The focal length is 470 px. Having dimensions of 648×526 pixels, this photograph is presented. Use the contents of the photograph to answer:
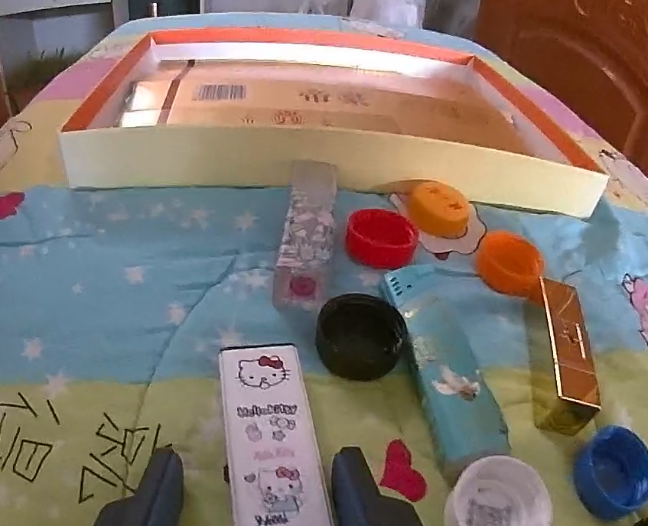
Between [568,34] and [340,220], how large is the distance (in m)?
0.842

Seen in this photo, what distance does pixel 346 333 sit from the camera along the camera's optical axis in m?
0.153

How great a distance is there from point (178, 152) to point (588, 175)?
219 millimetres

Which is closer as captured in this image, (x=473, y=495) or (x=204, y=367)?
(x=473, y=495)

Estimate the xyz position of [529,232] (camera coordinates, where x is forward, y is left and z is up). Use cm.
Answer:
(22.9, -10.7, 1.9)

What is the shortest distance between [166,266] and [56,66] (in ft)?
6.587

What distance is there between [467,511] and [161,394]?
3.86 inches

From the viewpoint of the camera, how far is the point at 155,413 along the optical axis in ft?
0.419

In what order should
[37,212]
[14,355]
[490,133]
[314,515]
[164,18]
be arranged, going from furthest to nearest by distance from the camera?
[164,18], [490,133], [37,212], [14,355], [314,515]

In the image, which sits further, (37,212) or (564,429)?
(37,212)

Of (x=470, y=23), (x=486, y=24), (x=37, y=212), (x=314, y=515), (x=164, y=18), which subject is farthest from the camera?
(x=470, y=23)

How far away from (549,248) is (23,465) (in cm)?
24.3

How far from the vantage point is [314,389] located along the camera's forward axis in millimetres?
143

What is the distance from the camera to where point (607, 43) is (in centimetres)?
65.0

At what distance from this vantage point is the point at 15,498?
3.78 inches

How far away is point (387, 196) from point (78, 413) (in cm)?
17.4

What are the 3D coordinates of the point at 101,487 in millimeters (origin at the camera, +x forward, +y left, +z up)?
(106, 60, -60)

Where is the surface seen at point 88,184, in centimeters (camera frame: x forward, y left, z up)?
(21.5, 11.7, 4.3)

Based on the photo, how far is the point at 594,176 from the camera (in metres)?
0.236

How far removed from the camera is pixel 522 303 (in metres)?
0.187

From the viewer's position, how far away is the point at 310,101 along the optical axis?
31.4cm

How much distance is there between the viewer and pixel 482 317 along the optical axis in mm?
177

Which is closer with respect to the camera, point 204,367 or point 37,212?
point 204,367
